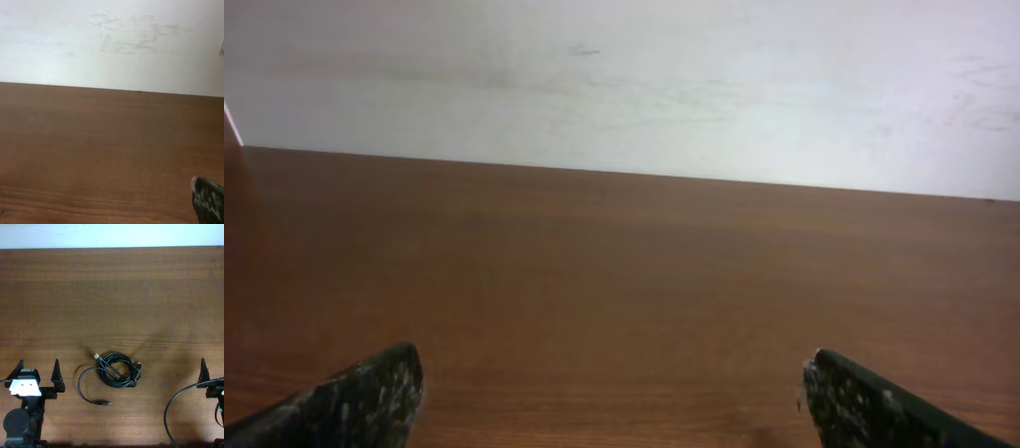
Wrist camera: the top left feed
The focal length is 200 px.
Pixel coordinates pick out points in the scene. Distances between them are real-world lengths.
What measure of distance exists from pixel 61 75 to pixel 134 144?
0.333m

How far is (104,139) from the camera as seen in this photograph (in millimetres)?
408

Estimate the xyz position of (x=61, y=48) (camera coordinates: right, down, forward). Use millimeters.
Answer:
(-144, -183, 567)

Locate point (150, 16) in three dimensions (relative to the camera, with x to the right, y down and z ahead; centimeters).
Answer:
(10.0, -25.3, 54.1)

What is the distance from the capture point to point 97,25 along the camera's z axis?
54.4 centimetres

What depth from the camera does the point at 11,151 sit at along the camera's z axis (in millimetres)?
351

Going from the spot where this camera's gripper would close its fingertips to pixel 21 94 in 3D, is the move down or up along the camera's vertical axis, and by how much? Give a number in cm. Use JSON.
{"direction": "up", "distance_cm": 8.4}

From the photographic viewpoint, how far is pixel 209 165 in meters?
0.374

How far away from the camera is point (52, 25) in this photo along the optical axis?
0.539 meters

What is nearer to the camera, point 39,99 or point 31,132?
point 31,132

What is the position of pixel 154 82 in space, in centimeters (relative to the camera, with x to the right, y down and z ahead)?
(12.7, -9.1, 62.9)

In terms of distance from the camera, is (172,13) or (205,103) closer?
(172,13)

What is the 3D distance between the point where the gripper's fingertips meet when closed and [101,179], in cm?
23.5

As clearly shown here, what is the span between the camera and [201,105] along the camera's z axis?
0.594 m

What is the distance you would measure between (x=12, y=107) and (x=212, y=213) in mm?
496

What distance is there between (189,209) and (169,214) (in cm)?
3.2

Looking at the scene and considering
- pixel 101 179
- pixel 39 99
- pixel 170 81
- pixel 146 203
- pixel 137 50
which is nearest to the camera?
pixel 146 203

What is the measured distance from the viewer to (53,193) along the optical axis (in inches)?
11.26

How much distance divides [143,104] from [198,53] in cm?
21.9

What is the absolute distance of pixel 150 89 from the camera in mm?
638

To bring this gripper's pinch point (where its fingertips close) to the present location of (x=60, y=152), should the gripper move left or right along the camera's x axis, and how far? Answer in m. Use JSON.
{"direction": "left", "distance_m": 0.088}

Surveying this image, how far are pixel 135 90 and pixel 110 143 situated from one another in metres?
0.283

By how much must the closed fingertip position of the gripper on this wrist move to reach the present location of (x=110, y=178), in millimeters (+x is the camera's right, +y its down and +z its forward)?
(4, 72, 227)

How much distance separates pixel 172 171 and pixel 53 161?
8.01 inches

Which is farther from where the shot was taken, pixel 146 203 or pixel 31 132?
pixel 31 132

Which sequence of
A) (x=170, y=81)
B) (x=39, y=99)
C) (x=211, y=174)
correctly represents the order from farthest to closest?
(x=170, y=81) > (x=39, y=99) > (x=211, y=174)

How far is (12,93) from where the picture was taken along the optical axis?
1.812ft
